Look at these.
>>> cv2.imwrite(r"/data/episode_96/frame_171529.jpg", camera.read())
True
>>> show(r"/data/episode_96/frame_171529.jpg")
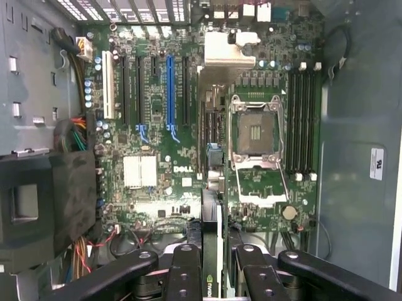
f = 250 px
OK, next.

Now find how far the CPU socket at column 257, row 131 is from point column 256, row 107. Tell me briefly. Around 3.2 centimetres.
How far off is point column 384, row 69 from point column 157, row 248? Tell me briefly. approx 33.8 centimetres
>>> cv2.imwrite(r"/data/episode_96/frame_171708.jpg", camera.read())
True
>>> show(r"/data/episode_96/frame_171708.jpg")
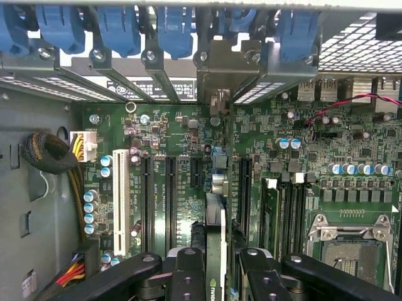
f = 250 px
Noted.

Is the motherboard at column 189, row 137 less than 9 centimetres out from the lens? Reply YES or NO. NO.
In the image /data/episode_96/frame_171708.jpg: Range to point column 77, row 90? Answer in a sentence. The camera is 14.7 centimetres from point column 77, row 90.
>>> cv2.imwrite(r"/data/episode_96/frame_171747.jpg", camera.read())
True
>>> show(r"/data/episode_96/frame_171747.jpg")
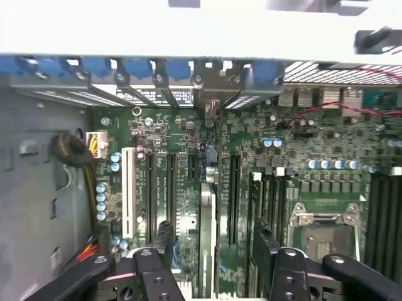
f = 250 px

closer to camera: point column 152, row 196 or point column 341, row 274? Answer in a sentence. It looks like point column 341, row 274 is nearer.
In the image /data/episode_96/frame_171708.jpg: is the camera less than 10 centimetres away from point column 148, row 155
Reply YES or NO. NO.
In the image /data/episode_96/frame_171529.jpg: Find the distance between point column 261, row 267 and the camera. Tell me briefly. Close to 8.9 centimetres.
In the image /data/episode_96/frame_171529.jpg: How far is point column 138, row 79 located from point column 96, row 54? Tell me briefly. Approximately 6.5 centimetres.
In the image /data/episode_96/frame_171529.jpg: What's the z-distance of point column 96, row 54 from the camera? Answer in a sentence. The camera is 32.5 centimetres from point column 96, row 54.
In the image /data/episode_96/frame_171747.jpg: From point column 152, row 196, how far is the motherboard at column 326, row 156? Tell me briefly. Approximately 17.7 centimetres.
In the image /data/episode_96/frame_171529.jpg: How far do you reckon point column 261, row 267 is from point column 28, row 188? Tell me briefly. About 20.8 centimetres.
